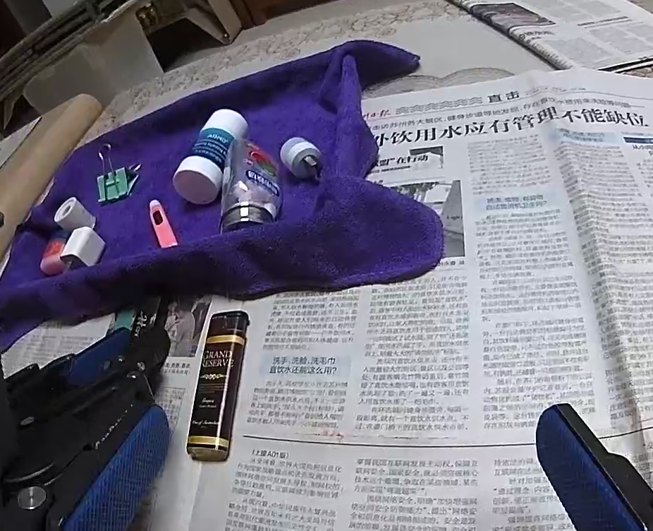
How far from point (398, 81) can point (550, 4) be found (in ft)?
0.755

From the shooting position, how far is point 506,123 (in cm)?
27.0

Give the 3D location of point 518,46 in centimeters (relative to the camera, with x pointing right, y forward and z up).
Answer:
(17.2, 33.4, 20.2)

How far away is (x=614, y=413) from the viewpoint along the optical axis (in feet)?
0.468

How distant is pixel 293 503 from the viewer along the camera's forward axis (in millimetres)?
168

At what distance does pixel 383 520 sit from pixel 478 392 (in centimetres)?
6.7

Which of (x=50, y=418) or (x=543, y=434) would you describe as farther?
(x=50, y=418)

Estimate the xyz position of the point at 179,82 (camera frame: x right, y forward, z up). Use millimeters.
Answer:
(-207, 545, 255)

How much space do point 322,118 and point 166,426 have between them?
10.98 inches

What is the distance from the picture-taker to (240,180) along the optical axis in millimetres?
257

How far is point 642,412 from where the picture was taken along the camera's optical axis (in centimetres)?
13.5

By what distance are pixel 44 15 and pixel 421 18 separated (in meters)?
3.321

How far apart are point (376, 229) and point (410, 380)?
0.257ft

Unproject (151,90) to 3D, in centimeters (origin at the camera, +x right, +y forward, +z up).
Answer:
(-26.0, 57.1, 25.8)

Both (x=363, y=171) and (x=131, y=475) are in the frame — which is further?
(x=363, y=171)

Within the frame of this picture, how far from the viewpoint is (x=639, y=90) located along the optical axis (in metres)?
0.250

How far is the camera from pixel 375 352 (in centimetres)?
20.1

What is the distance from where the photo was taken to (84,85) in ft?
4.512

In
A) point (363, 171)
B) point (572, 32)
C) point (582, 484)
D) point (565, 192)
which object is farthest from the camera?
point (572, 32)

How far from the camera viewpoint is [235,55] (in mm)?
533

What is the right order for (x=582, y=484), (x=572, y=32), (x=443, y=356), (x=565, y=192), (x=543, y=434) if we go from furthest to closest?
(x=572, y=32) > (x=565, y=192) > (x=443, y=356) > (x=543, y=434) > (x=582, y=484)

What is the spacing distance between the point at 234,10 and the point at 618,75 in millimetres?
2114

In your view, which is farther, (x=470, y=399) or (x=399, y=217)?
(x=399, y=217)
